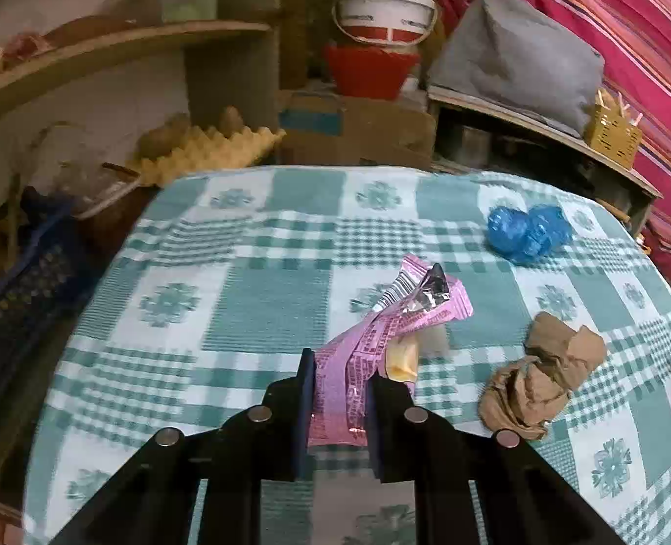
1. I want the depth gap: how far behind point (114, 277) is point (172, 92)?
roughly 36 cm
2. How much distance separates the camera from point (558, 412)?
roughly 12 cm
3. Any idea how far point (172, 92) is from point (517, 283)?
roughly 81 cm
4. Determine whether point (535, 199) is positioned farther from the camera than point (279, 236).
yes
5. Give the depth of point (517, 283) relative to the camera.
roughly 23 cm
6. What's the distance from my viewpoint to point (348, 246)?
roughly 26 cm
